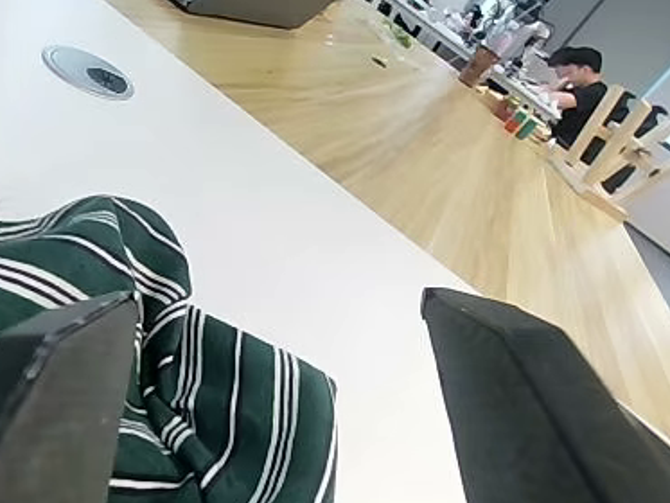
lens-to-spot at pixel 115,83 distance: 15.1 inches
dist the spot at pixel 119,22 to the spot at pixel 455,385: 19.2 inches
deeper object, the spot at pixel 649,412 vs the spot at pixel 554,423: the spot at pixel 649,412
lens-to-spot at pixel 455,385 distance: 3.5 inches
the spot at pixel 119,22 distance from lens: 18.6 inches
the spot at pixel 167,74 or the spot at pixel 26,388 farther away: the spot at pixel 167,74
